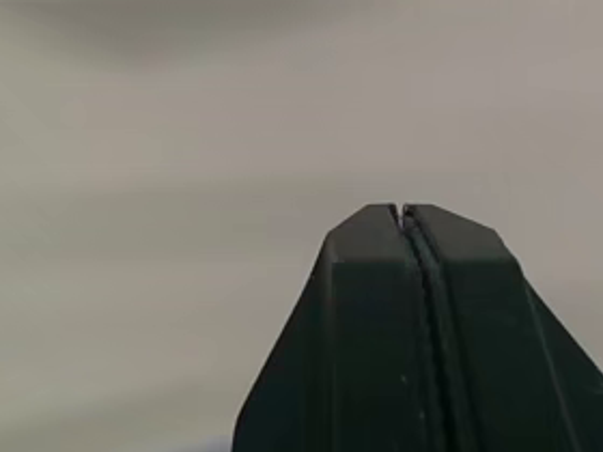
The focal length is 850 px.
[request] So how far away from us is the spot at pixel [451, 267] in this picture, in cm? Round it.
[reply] The depth is 7 centimeters.
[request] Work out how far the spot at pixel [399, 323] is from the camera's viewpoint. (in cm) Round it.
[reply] That's 7 centimeters.
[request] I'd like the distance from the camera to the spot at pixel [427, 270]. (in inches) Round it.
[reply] I'd estimate 3 inches.
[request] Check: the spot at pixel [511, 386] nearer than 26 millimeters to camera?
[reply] Nope
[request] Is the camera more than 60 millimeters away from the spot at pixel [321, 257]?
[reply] Yep
